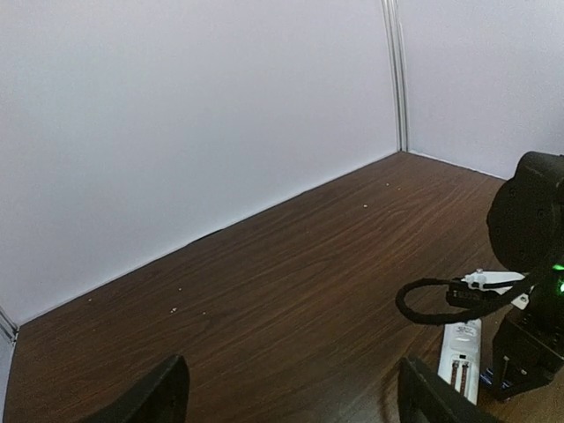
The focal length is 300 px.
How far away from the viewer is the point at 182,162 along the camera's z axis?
567 mm

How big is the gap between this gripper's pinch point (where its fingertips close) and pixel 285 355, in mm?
257

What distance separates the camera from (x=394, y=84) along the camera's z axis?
802mm

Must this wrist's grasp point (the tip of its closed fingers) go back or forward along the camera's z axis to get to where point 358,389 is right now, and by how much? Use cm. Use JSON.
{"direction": "forward", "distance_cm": 17.7}

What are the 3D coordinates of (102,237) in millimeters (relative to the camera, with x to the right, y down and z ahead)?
(-378, 34, 519)

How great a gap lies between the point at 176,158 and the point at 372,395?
1.731 ft

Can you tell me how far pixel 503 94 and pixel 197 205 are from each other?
0.772 meters

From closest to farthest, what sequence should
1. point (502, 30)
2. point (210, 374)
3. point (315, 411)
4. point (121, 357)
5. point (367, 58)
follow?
point (315, 411) → point (210, 374) → point (121, 357) → point (502, 30) → point (367, 58)

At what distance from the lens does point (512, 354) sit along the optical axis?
176 millimetres

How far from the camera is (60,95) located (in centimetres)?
39.5

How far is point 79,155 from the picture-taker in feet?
1.482

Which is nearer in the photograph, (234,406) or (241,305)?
(234,406)

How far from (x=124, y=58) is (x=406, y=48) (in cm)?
74.6

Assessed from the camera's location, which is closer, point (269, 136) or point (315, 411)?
point (315, 411)

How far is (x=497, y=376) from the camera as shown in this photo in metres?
0.200

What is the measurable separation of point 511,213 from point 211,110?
55.8 cm

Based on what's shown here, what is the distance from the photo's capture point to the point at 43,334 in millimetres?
401

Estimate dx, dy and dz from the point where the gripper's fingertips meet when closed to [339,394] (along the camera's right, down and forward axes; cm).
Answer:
(5.1, 12.9, 17.8)

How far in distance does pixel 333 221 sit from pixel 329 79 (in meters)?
0.373

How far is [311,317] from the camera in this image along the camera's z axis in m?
0.372

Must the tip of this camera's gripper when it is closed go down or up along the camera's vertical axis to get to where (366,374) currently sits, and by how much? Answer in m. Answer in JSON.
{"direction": "down", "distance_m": 0.114}

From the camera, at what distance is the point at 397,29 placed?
2.329 feet

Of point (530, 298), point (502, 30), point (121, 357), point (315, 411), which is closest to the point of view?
point (530, 298)

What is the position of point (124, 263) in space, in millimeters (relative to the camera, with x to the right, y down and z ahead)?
(-348, 92, 556)

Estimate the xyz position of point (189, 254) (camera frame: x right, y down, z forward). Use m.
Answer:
(-0.199, 0.067, 0.563)

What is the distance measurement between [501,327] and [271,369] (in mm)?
245
